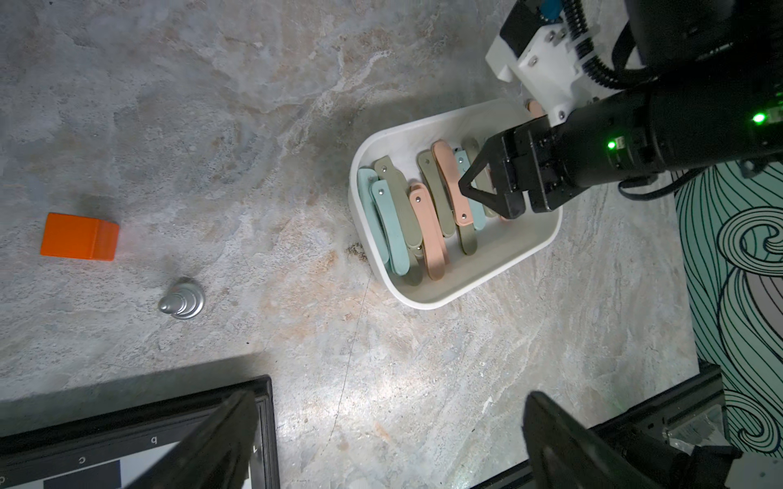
Query: how much do i slide the jaws over and up or down so they're lined up on the orange block at pixel (x=78, y=236)
Result: Shift it 0.222 m to the left and 0.007 m up.
Query: How far should the end effector advance along its axis to be level with the orange block at pixel (x=78, y=236)?
Result: 0.118 m.
Query: How far in front of the tool tip does the small silver chess pawn at pixel (x=182, y=298) sit along the tool axis, ignoring sideways offset?
Result: Around 0.112 m forward.
Query: Can you confirm the small silver chess pawn at pixel (x=182, y=298) lies to the right of the end effector? Return a boolean.
Result: false
